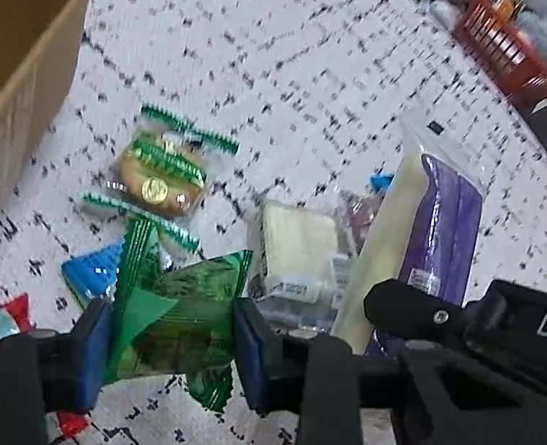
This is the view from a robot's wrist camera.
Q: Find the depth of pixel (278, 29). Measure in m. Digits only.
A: 0.409
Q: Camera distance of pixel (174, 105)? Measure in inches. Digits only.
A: 12.7
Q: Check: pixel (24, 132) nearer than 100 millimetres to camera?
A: No.
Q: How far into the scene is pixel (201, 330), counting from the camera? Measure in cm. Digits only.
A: 13.6
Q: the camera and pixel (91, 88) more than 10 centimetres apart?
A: Yes.
